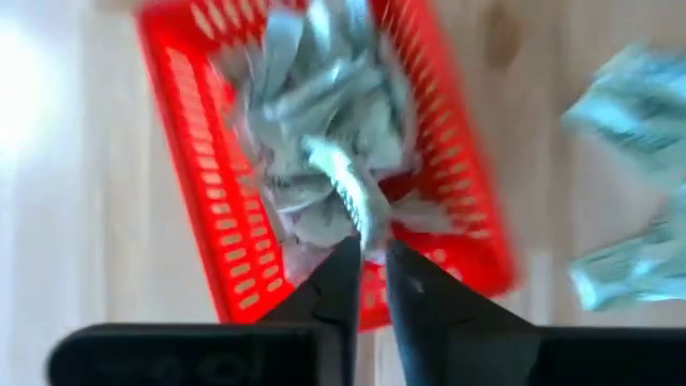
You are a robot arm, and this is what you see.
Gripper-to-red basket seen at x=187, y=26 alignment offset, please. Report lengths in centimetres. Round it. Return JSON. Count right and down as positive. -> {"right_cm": -9, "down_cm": -8}
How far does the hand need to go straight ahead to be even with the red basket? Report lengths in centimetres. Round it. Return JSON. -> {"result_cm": 8}
